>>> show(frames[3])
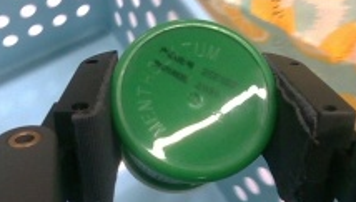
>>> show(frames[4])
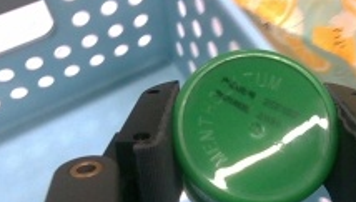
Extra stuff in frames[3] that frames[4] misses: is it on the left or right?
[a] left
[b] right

[b] right

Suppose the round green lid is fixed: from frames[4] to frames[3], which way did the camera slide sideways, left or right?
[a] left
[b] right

[b] right

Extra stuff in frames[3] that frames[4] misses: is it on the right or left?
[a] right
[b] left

[a] right

